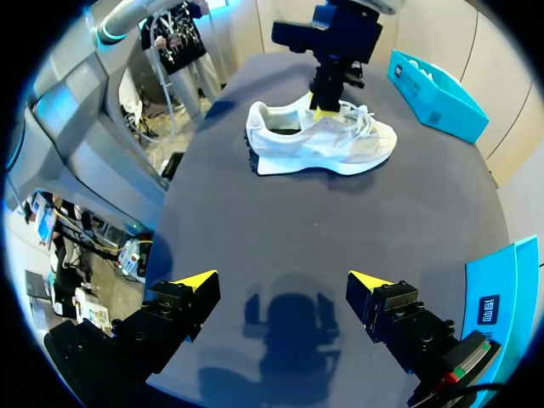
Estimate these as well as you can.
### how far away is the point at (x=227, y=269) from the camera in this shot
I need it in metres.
0.259 metres

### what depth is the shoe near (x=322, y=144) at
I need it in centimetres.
25.6 centimetres

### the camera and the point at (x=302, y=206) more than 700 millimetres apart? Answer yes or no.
No

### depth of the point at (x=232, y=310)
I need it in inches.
9.1 inches

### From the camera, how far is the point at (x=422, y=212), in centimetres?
26.8 centimetres

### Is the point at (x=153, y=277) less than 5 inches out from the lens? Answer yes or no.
No

